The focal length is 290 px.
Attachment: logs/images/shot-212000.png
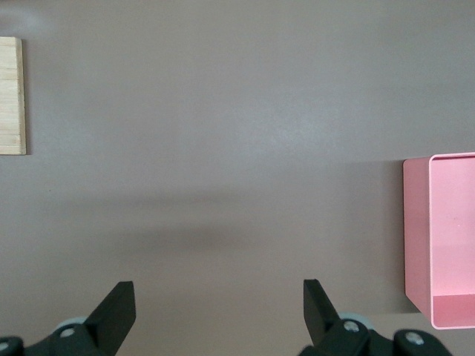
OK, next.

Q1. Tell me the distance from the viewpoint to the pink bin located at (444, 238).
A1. roughly 603 mm

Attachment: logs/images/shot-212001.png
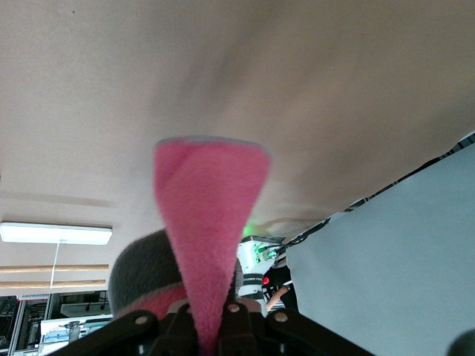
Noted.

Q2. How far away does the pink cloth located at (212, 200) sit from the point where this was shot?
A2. roughly 150 mm

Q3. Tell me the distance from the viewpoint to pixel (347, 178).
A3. roughly 709 mm

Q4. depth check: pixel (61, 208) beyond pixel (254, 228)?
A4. no

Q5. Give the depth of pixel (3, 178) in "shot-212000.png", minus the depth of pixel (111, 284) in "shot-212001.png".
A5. 429 mm

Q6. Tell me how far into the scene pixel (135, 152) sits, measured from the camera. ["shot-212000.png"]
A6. roughly 609 mm

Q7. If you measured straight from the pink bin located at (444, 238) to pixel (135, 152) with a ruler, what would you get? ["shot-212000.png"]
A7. roughly 682 mm

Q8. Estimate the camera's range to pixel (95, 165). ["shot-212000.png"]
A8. roughly 613 mm

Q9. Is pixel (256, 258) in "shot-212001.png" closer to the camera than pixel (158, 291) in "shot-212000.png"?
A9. no

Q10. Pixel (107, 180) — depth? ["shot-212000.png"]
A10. roughly 614 mm

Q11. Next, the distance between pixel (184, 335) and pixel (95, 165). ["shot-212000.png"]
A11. roughly 421 mm

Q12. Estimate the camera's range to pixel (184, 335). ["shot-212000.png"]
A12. roughly 635 mm

